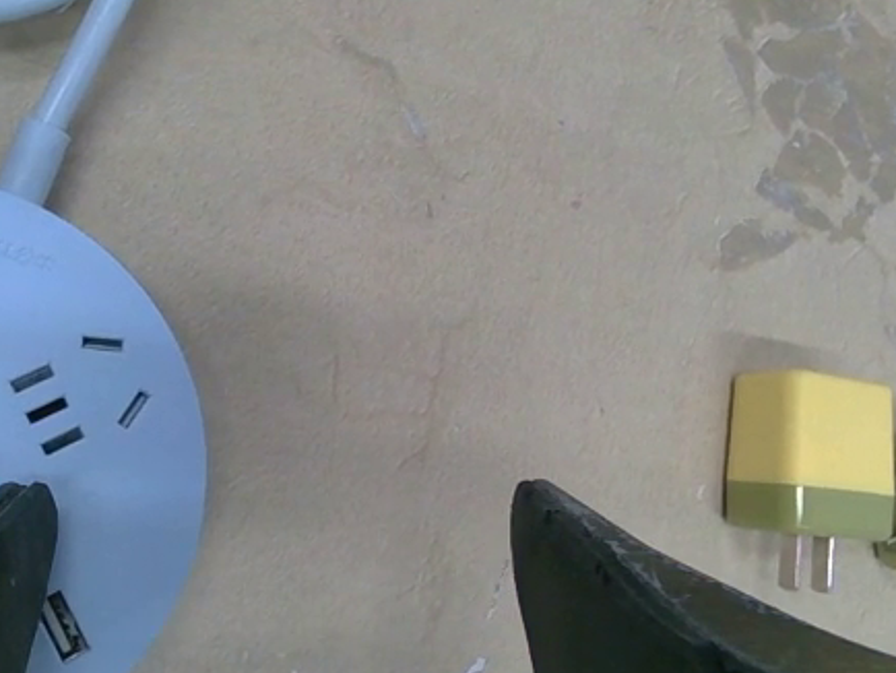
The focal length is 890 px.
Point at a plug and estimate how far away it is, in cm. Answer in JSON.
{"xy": [812, 418], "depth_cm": 24.1}
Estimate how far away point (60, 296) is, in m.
0.163
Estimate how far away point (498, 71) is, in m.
0.236
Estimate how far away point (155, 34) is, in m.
0.202
